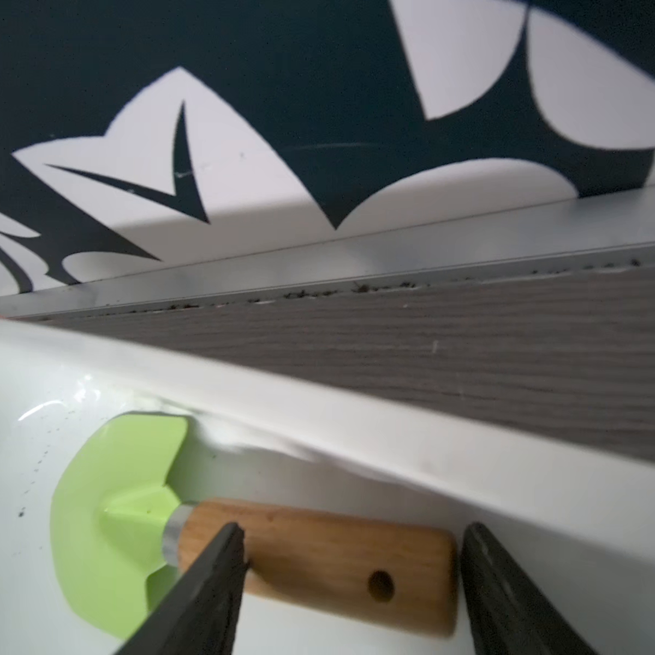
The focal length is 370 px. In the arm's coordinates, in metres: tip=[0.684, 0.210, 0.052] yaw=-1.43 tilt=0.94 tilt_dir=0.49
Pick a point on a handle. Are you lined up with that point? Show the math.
Handle: pixel (325, 562)
Spot straight below the gripper: (361, 539)
Gap right in the image ≈ -0.001 m
Gap up in the image ≈ -0.003 m
Image right, in the arm's axes = (cos(yaw), sin(yaw)) = (cos(-1.43), sin(-1.43)) = (0.140, -0.990)
Image up, in the arm's axes = (-sin(yaw), cos(yaw)) = (0.990, 0.140)
Move = gap right · image right + gap up · image up = -0.001 · (0.140, -0.990) + (-0.003) · (0.990, 0.140) = (-0.003, 0.001) m
Goal = tip + move = (0.684, 0.210) + (-0.003, 0.001) = (0.681, 0.211) m
Distance to move = √((-0.003)² + 0.001²) = 0.003 m
Lined up (within 0.02 m)? 0.003 < 0.02, so yes
